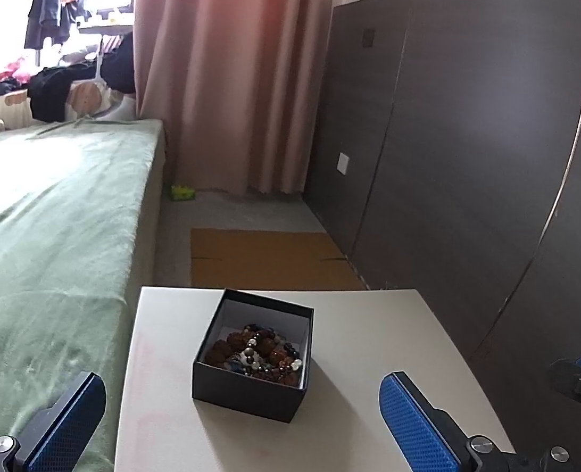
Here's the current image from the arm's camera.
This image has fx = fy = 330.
From this vantage point, how far off is the surface at (94, 446)?
Answer:
approximately 20.8 centimeters
Work out how far the surface at (338, 287) is from the camera's viewpoint.
Answer:
approximately 125.9 centimeters
Is the surface at (63, 268) nearer the camera than the surface at (130, 25), or is it the reverse?
Answer:
the surface at (63, 268)
Along the viewing direction, how far away is the surface at (79, 43)?
Answer:
approximately 171.3 centimeters
